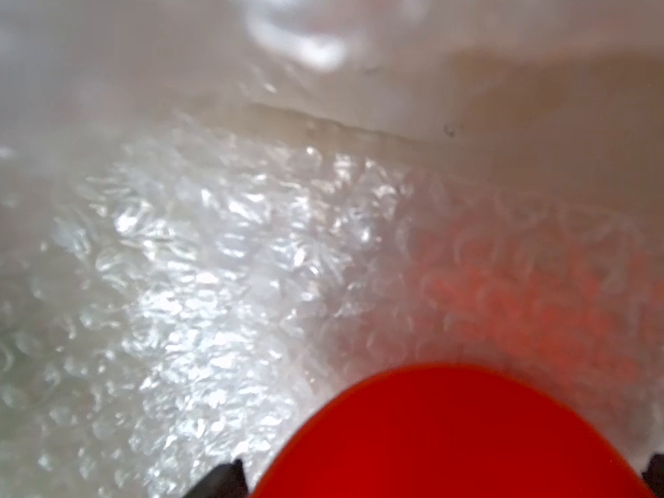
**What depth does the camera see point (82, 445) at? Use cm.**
14.6 centimetres.

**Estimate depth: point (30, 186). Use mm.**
114 millimetres.

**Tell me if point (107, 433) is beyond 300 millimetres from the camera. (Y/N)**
N.

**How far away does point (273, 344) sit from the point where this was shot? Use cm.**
11.2 centimetres.

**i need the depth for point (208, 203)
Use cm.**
9.6 centimetres.

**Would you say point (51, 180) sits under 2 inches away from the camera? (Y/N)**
N.

